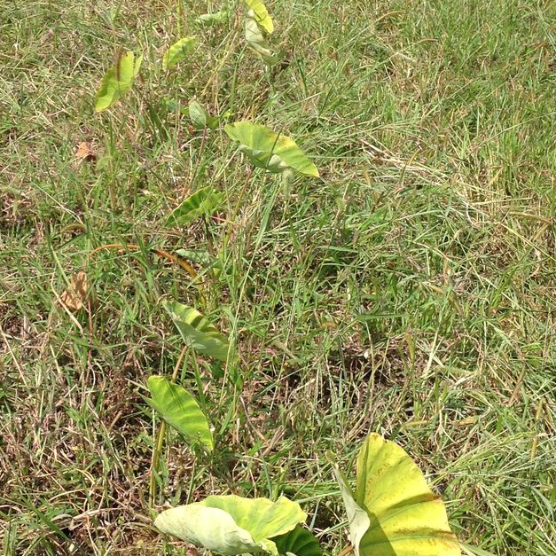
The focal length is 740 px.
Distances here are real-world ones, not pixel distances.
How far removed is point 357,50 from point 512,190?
28.6 inches

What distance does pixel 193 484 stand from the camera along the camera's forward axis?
3.94 feet

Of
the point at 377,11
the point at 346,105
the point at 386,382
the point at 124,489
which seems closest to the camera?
the point at 124,489

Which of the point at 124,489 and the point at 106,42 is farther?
the point at 106,42

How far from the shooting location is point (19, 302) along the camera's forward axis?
1428mm

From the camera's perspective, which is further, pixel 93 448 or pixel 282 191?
pixel 282 191

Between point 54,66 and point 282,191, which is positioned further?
point 54,66

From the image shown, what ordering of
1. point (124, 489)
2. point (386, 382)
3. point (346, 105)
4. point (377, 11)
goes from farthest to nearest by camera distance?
point (377, 11), point (346, 105), point (386, 382), point (124, 489)

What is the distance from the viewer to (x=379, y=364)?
141 centimetres

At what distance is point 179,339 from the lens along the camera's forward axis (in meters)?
1.38

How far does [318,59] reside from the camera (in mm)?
2198

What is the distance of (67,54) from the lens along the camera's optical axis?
2.22 meters

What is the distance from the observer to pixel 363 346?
1.46 m

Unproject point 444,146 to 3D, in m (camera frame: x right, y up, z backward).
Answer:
(0.42, 0.34, -1.93)

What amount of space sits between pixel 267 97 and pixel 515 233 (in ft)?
2.58

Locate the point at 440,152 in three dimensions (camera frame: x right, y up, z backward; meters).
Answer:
(0.41, 0.32, -1.92)

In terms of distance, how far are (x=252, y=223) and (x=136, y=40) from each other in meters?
0.93

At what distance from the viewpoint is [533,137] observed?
1.94 meters

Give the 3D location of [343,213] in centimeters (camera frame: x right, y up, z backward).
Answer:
(14, 15, -167)

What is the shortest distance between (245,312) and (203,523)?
0.69 m

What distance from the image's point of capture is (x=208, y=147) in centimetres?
182

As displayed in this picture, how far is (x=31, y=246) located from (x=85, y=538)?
2.32 ft

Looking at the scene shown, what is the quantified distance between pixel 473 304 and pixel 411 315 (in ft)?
0.46
